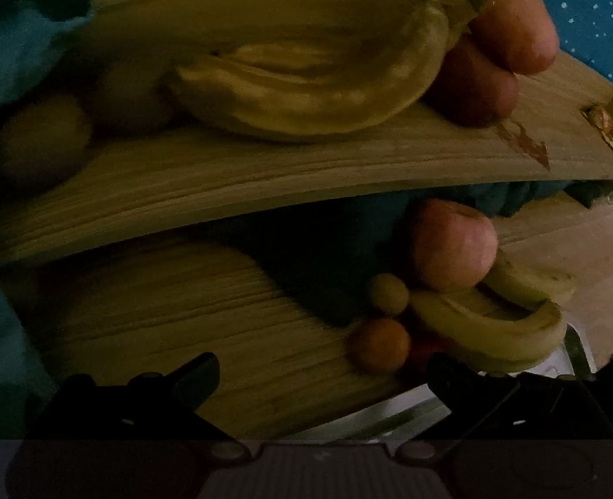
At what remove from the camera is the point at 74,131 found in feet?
0.401

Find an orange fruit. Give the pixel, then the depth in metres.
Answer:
(380, 345), 0.169 metres

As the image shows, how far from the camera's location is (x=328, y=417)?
169 mm

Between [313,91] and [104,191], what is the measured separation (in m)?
0.112

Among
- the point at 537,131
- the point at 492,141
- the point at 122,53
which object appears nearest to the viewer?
the point at 122,53

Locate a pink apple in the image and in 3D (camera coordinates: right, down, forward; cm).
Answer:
(452,244), at (8.1, -0.4, 16.7)

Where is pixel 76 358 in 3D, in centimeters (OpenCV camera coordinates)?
(-14.6, 6.4, 15.7)

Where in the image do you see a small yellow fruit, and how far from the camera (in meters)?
(388, 293), 0.182 meters

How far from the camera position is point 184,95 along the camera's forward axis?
12.2 cm

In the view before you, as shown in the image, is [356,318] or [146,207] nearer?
[146,207]

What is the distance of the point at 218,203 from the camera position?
0.479 feet

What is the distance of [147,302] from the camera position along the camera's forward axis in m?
0.181

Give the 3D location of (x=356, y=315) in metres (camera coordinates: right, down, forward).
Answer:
(0.030, 0.039, 0.188)

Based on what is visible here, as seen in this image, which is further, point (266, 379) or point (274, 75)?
point (266, 379)

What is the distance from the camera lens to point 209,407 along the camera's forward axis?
0.529 ft

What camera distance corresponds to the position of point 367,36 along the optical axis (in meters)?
0.152

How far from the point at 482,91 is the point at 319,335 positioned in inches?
7.34

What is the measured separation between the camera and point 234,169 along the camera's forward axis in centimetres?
15.3

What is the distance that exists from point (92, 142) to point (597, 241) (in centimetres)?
49.4

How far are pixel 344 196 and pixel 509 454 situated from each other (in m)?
0.143
